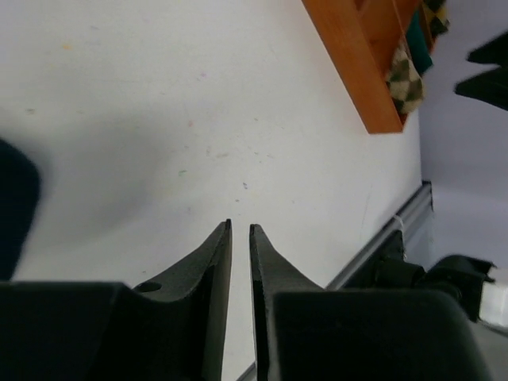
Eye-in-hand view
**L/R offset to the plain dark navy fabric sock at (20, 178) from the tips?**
Left by 115 mm.

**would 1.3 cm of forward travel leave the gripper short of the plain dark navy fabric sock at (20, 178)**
Yes.

